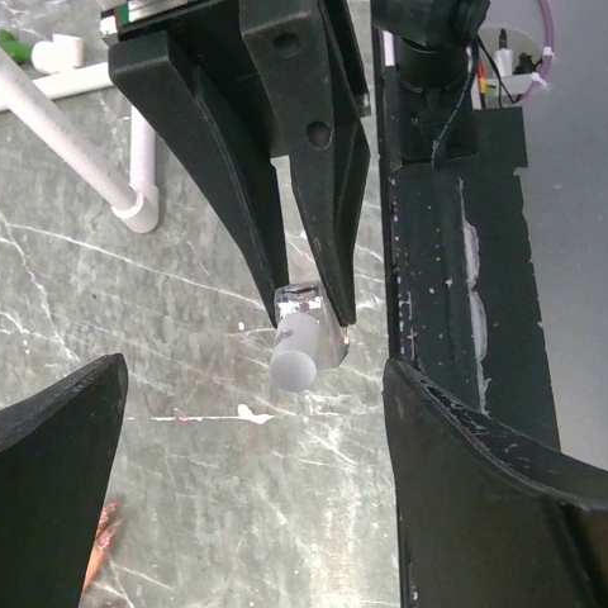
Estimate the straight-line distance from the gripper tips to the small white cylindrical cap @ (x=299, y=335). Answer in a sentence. Measured at the fingertips, my distance to the small white cylindrical cap @ (x=299, y=335) is 3.6 centimetres.
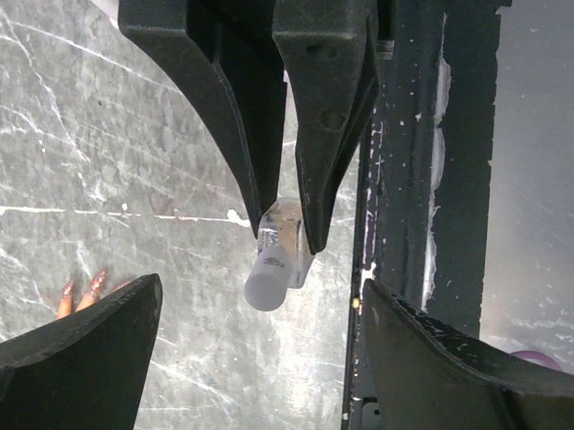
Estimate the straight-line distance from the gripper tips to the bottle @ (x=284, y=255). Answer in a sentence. Measured at the fingertips, my distance to the bottle @ (x=284, y=255) is 2.7 centimetres.
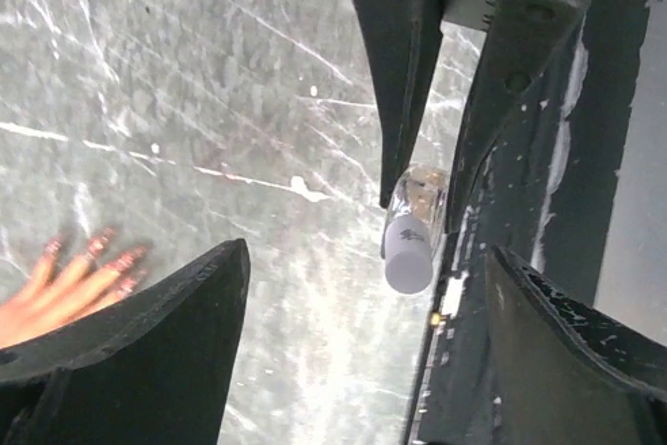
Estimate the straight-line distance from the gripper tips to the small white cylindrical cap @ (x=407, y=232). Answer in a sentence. Measured at the fingertips, my distance to the small white cylindrical cap @ (x=407, y=232) is 6.0 centimetres.
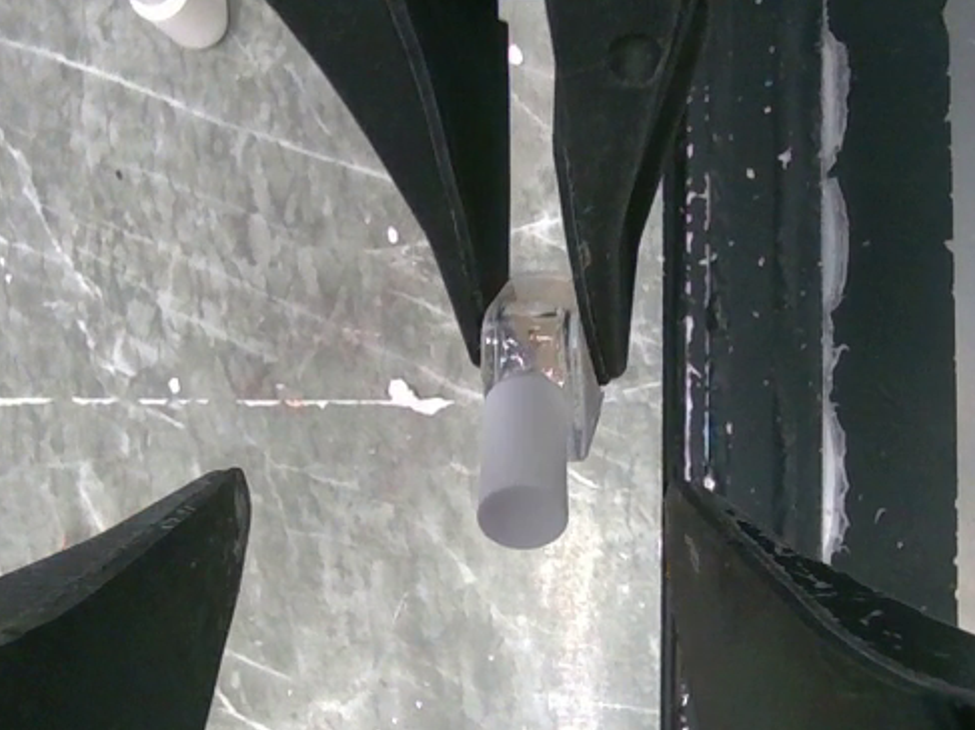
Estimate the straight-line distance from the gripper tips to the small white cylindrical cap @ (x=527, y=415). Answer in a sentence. Measured at the fingertips, my distance to the small white cylindrical cap @ (x=527, y=415) is 1.9 centimetres.
